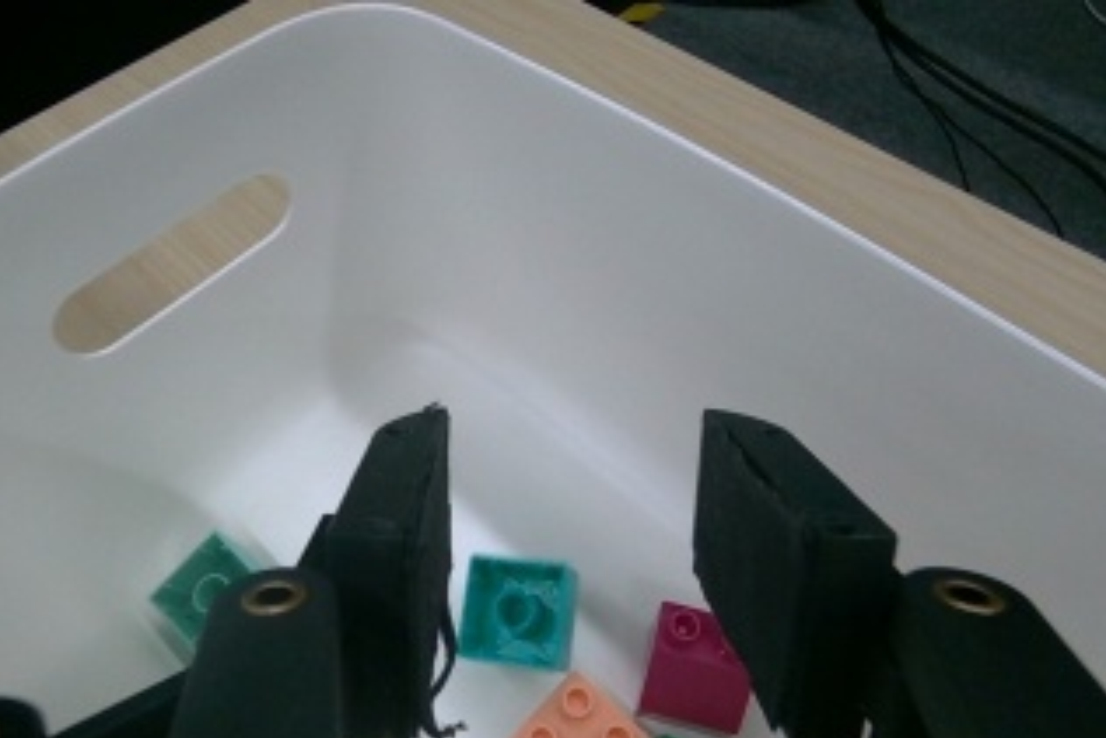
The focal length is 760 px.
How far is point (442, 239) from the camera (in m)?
0.273
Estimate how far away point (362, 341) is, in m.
0.312
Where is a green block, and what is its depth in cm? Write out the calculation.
Location: (173, 603)
Opposite edges: (172, 622), (238, 549)
Size in the image = sqrt((238 - 172)^2 + (622 - 549)^2) = 98 px
Physical size: about 3.1 cm
Distance from the camera = focal length * physical size / size in the image = 760 * 3.1 / 98 = 24.0 cm
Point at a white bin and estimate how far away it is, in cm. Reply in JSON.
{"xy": [530, 271], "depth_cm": 25.8}
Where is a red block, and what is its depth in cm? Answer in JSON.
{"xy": [698, 690], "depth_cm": 23.2}
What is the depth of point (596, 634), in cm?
26.4
